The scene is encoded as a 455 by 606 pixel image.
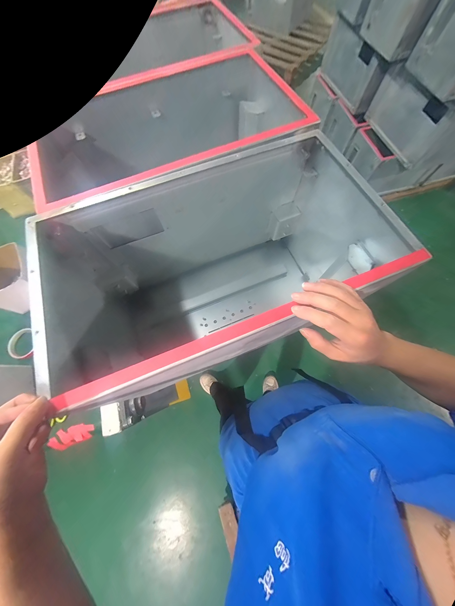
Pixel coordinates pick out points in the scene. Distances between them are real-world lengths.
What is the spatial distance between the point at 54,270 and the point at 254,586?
454 mm

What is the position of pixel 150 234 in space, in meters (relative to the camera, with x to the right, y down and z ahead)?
(-0.170, -0.152, 0.440)

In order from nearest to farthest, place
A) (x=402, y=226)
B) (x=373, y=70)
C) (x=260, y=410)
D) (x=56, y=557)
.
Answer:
(x=56, y=557), (x=402, y=226), (x=260, y=410), (x=373, y=70)

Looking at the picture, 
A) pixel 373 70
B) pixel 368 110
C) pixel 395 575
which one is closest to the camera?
pixel 395 575

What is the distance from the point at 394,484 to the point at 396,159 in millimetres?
1673

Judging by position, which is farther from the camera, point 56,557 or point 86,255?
point 86,255

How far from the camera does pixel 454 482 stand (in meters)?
0.143

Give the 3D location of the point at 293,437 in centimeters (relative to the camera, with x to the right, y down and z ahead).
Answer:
(8.0, 16.4, 24.1)

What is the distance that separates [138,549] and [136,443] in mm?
415

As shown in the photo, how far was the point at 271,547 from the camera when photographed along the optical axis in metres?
0.170

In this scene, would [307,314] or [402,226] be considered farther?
[402,226]

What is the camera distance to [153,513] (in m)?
1.029

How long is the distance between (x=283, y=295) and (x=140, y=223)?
475 mm

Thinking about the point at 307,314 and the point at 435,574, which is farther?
the point at 307,314

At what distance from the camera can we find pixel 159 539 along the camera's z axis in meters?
0.971

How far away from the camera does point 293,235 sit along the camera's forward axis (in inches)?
22.89

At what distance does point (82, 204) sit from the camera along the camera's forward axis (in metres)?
0.325

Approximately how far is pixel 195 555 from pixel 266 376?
35.45 inches

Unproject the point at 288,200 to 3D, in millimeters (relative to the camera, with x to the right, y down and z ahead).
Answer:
(159, -266, 514)

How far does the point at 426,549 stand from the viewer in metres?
0.131

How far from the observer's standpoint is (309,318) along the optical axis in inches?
9.07

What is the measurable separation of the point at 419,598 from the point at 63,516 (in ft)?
4.156

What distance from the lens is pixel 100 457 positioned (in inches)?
39.03
